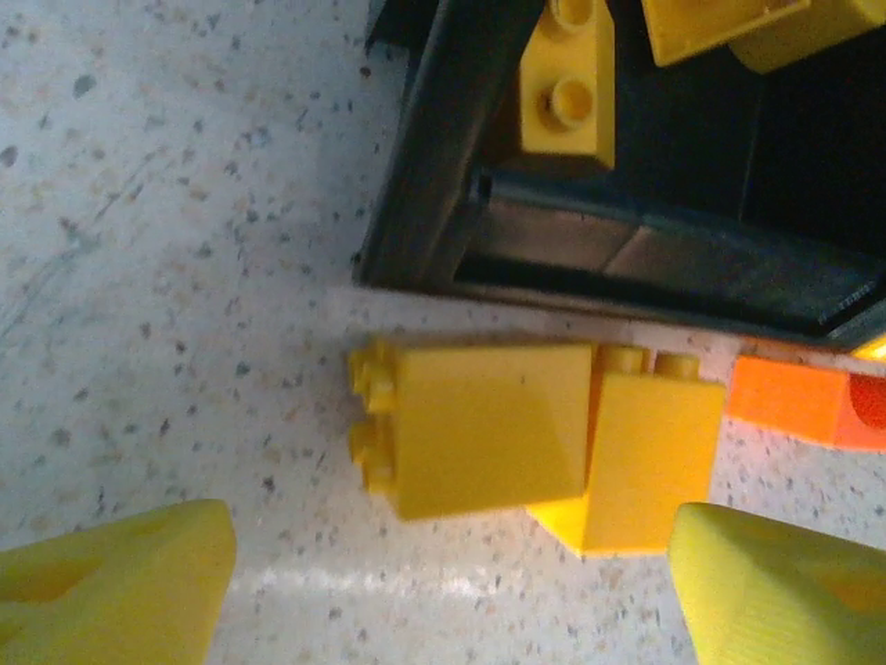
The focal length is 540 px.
The yellow lego located at x=475, y=428 is roughly 1.2 in across.
Along its longest axis, the yellow lego located at x=475, y=428 measures 1.9 in.
A string stretched from the black open-topped plastic bin located at x=777, y=201 to the yellow lego located at x=475, y=428 would measure 4.1 in.
